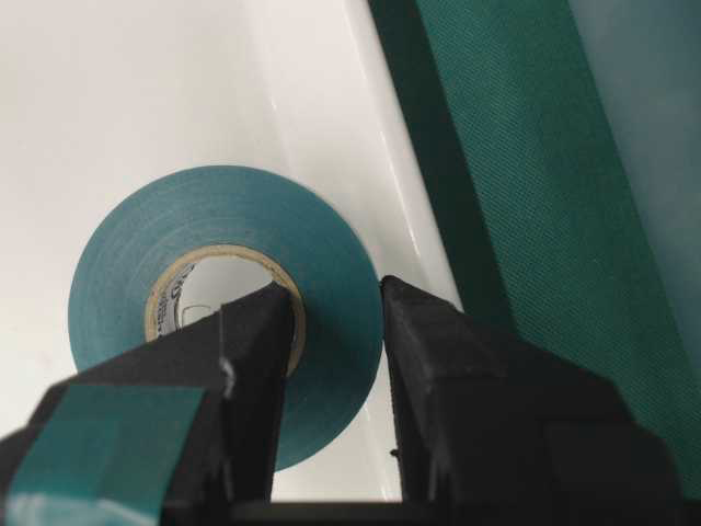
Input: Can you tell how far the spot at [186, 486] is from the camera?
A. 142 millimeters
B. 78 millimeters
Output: B. 78 millimeters
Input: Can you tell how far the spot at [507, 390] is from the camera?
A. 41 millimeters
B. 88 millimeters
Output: B. 88 millimeters
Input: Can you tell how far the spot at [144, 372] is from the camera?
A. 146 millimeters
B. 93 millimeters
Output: B. 93 millimeters
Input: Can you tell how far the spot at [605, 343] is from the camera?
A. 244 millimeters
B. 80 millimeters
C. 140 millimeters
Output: A. 244 millimeters
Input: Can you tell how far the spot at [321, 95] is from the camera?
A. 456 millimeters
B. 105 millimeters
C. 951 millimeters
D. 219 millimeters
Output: D. 219 millimeters
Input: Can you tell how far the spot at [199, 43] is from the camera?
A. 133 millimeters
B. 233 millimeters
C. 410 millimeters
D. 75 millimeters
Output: B. 233 millimeters
